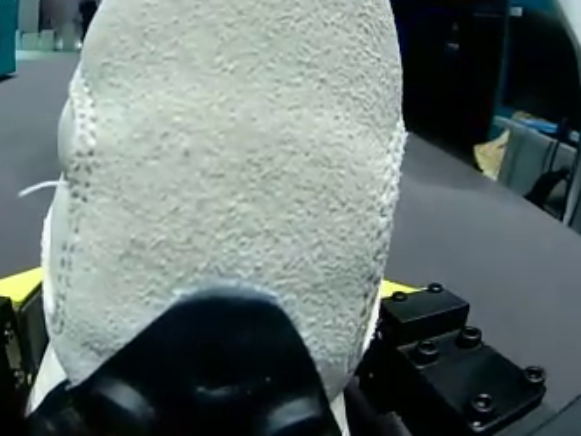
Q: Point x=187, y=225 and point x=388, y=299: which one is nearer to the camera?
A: point x=187, y=225
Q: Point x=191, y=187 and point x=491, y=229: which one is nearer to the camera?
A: point x=191, y=187
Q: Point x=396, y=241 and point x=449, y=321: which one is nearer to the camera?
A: point x=449, y=321
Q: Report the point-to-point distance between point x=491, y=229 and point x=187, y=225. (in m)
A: 0.259
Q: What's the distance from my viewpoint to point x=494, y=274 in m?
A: 0.197
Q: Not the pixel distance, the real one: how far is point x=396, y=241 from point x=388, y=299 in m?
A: 0.136
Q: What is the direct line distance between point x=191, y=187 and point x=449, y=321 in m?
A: 0.066
